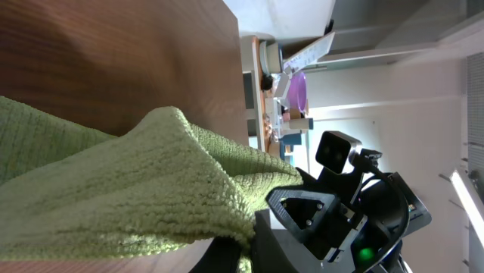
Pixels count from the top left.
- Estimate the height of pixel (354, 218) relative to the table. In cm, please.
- Relative to the table, the height of pixel (354, 218) is 27.0 cm.
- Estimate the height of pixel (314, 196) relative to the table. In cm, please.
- Pixel (314, 196) is 23.0 cm above the table.
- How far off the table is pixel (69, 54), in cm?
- Relative to the table, the height of pixel (69, 54) is 0.0 cm.
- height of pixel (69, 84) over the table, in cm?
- Relative to the table, the height of pixel (69, 84) is 0.0 cm.
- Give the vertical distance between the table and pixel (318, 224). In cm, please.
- Relative to the table, the height of pixel (318, 224) is 23.3 cm.
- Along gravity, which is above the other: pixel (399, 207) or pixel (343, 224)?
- The one that's higher is pixel (399, 207).
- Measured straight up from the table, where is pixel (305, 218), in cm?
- Relative to the table, the height of pixel (305, 218) is 22.0 cm.
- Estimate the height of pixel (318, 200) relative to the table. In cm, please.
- Relative to the table, the height of pixel (318, 200) is 23.4 cm.
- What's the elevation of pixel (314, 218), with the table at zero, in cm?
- Relative to the table, the height of pixel (314, 218) is 22.9 cm.
